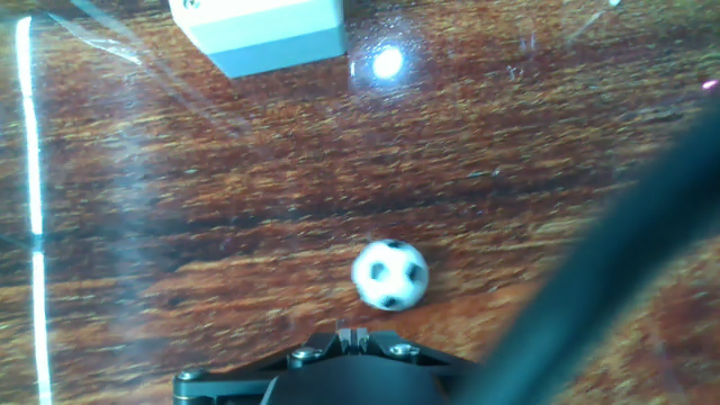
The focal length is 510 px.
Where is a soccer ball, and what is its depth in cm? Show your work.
Pixel: (390, 273)
Endpoints: (352, 275), (428, 275)
Size in pixels = 428 − 352 = 76 px
Physical size ≈ 3.8 cm
Distance from the camera = focal length × physical size / size in pixels = 510 × 3.8 / 76 = 25.5 cm
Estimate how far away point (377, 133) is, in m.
0.285
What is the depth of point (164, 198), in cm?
28.5
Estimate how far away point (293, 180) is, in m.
0.284
